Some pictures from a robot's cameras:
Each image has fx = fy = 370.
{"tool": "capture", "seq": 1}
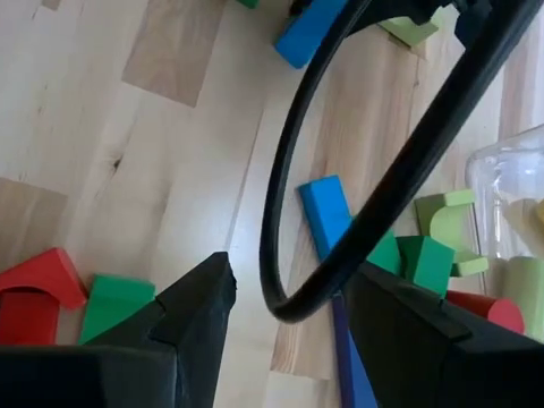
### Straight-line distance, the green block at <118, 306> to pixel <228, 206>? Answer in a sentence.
It comes to 8.7 centimeters.

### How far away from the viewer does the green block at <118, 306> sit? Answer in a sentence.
That's 17.3 centimeters.

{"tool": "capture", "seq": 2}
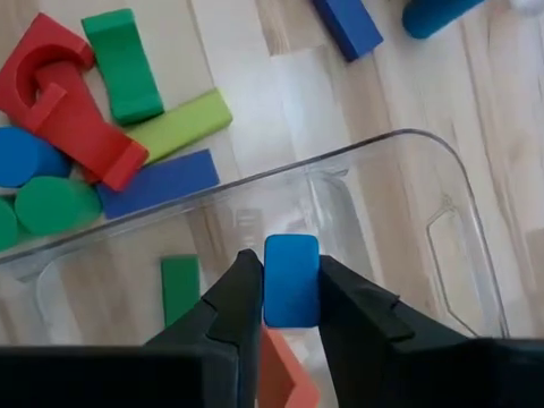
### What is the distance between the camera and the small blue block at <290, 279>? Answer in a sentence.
That's 9.8 centimeters.

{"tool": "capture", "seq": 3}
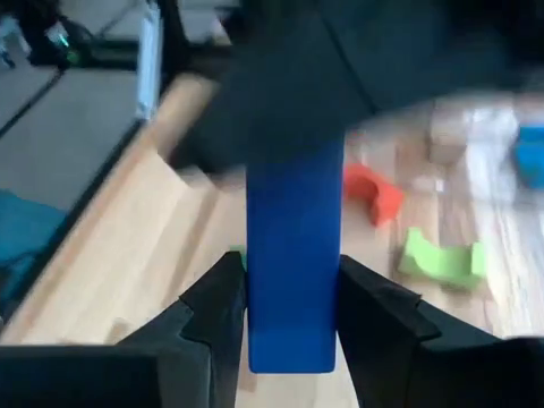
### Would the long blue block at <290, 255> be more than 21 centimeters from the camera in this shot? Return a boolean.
false

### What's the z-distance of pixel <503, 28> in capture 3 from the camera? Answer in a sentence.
Pixel <503, 28> in capture 3 sits about 7.8 centimeters away.

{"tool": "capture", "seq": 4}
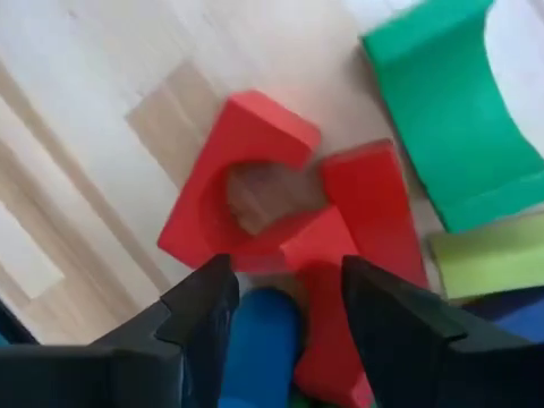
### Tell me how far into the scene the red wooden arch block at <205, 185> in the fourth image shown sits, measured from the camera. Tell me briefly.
About 11.7 centimeters.

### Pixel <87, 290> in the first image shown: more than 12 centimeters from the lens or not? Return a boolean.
true

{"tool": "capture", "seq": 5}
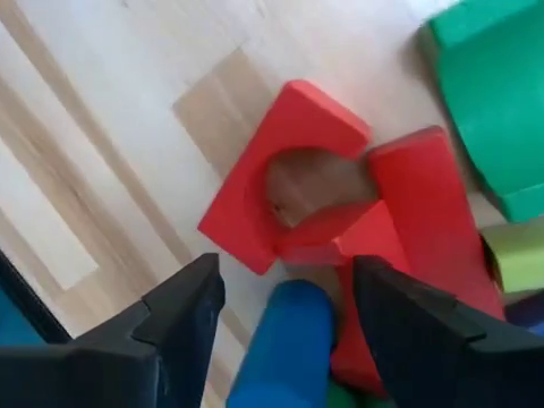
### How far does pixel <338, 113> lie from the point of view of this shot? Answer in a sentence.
I'd say 10.7 centimeters.

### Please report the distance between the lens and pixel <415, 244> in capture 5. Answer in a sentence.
It's roughly 12.3 centimeters from the lens.

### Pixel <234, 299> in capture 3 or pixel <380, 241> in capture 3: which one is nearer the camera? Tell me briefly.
Pixel <234, 299> in capture 3, it seems.

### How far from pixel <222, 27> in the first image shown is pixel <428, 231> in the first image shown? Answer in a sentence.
I get 20.6 centimeters.

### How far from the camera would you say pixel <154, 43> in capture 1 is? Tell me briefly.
About 22.2 centimeters.

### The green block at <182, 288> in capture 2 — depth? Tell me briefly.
Depth: 24.4 centimeters.

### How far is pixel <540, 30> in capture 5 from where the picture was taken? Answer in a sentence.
It's 8.9 centimeters away.

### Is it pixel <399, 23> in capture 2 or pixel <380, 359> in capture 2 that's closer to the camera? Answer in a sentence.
Pixel <380, 359> in capture 2 is the nearer one.

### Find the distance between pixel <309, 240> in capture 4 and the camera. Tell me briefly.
Close to 11.4 centimeters.

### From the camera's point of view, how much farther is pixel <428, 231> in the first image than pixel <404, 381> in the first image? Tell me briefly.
by 20.5 centimeters

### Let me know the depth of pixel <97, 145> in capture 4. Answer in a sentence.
The camera is 15.1 centimeters from pixel <97, 145> in capture 4.

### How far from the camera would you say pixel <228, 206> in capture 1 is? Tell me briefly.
Estimated at 22.8 centimeters.

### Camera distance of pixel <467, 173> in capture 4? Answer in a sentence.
It's 10.0 centimeters away.

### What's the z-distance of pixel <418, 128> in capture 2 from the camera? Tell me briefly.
Depth: 29.0 centimeters.

